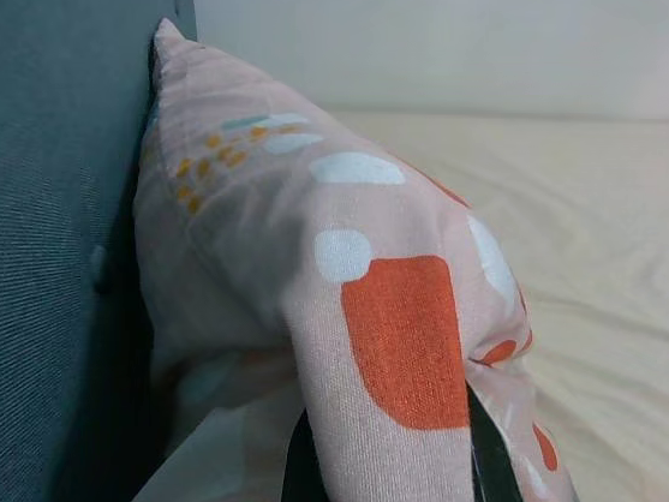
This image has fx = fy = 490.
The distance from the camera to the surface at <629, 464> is 348 mm.
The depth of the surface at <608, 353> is 439 mm.
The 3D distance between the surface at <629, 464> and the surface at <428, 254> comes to 364 mm.
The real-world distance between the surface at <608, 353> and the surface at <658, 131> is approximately 665 mm.
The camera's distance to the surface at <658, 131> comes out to 898 mm.
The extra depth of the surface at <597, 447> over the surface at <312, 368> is 277 mm.
